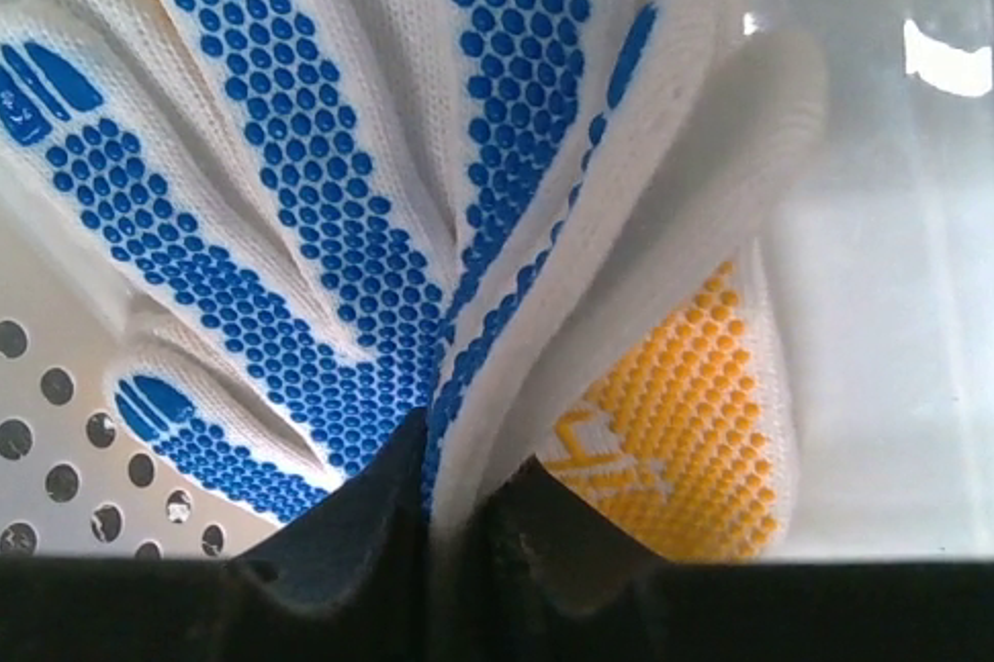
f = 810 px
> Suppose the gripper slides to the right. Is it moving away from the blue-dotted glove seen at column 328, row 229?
Yes.
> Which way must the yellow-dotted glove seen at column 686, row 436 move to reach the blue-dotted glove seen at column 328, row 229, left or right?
left
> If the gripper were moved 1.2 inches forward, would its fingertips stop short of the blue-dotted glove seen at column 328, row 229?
No.
